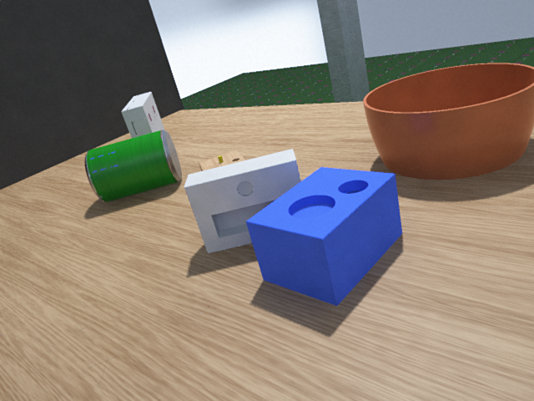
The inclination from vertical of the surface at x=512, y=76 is 4°.
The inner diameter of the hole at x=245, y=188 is 1.4 cm.
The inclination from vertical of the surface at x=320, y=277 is 0°.
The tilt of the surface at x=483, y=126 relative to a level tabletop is 84°.
